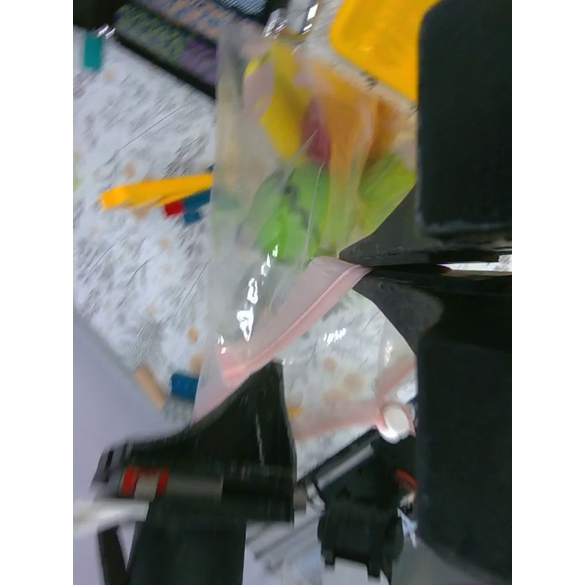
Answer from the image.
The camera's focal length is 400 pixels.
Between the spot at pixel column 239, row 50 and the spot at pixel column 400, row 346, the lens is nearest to the spot at pixel column 239, row 50.
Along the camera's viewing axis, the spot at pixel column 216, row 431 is 23.3cm out.
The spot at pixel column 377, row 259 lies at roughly 10.1cm from the camera.
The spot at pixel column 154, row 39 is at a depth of 45.0cm.
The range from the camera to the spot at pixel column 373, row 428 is 55.2cm.
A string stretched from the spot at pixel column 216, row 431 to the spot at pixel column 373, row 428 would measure 37.0cm.
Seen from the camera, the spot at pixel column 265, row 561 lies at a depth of 71.2cm.
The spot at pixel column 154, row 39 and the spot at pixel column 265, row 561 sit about 81.8cm from each other.
